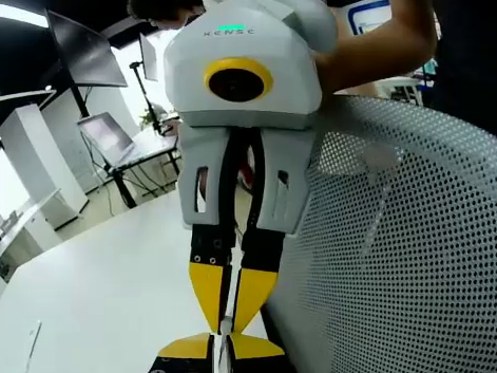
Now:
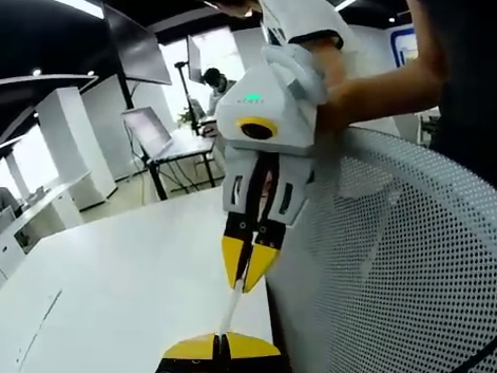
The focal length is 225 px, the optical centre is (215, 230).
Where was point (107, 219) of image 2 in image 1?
[79, 235]
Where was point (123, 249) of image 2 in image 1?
[98, 267]
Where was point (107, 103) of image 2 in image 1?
[67, 115]
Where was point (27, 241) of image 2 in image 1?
[8, 270]
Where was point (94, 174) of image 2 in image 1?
[63, 191]
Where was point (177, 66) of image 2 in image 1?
[132, 66]
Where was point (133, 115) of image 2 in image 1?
[89, 124]
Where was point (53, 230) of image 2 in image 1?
[30, 255]
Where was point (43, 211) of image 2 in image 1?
[18, 237]
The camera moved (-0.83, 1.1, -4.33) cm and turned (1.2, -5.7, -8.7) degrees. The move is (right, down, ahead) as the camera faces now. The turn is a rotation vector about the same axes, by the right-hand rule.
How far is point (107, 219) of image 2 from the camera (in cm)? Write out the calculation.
In image 1: (79, 235)
Lens distortion: too large to triangulate
Estimated depth ≈ 91.6 cm
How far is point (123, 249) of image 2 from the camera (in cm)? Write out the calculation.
In image 1: (98, 267)
Lens distortion: too large to triangulate
Estimated depth ≈ 64.1 cm
